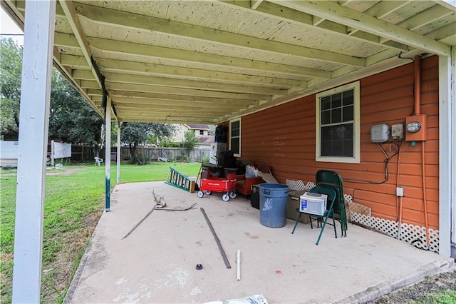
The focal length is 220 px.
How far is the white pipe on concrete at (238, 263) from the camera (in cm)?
236.6
